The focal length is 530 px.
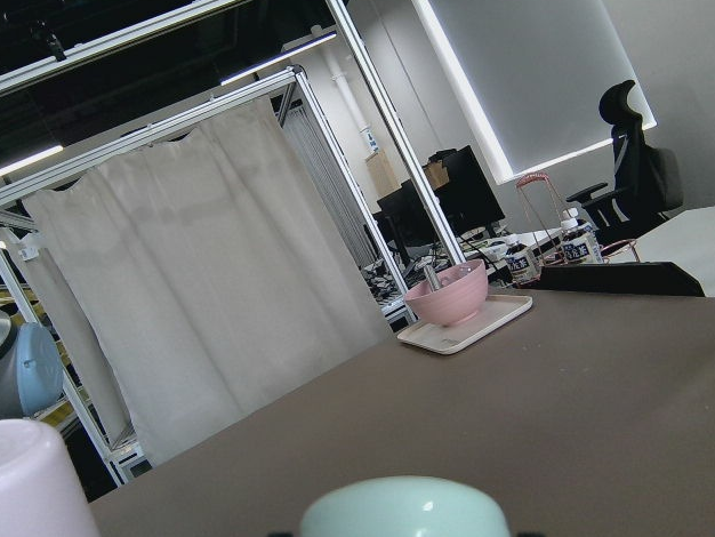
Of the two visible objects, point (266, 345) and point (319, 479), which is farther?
point (266, 345)

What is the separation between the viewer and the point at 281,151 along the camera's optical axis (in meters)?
1.928

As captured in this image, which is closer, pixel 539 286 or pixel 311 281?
pixel 539 286

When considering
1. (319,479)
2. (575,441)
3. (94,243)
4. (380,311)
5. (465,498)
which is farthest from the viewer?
(380,311)

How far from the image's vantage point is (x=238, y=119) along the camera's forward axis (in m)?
1.899

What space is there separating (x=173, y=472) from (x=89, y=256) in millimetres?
937

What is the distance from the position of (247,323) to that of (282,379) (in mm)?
234

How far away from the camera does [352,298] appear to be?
193.1 cm

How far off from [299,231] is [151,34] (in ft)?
2.679

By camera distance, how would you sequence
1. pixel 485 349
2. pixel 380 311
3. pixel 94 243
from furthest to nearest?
pixel 380 311 > pixel 94 243 > pixel 485 349

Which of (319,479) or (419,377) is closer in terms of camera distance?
(319,479)

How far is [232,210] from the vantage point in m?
1.870

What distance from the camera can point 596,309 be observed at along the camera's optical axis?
2.829ft

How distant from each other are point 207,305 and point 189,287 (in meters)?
0.087

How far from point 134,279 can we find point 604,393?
61.41 inches

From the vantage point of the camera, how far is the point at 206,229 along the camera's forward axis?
184.2cm

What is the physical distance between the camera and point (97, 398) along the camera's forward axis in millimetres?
1873

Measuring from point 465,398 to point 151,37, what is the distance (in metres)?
1.114

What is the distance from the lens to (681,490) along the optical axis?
1.364 ft

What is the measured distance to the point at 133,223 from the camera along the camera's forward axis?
178.7 cm

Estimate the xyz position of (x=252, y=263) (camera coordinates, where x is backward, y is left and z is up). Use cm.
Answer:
(-186.9, 37.0, 1.8)

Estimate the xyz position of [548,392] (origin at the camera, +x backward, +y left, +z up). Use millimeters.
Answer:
(-672, -243, -158)

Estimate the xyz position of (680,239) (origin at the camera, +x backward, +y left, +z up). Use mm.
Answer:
(-1314, -806, 73)
